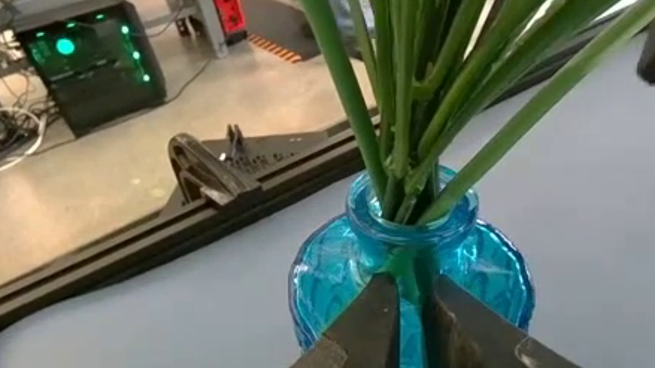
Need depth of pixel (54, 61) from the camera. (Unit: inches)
About 98.2 inches from the camera.
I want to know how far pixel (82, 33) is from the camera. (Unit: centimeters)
The camera is 250.8 centimeters from pixel (82, 33).
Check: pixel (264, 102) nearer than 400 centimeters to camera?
yes
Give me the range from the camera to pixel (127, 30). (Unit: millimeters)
Roughly 2590 millimeters.
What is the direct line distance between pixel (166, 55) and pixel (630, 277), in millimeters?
Roughly 3238 millimeters in a straight line.
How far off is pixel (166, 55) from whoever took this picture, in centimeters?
Its depth is about 312.3 centimeters.
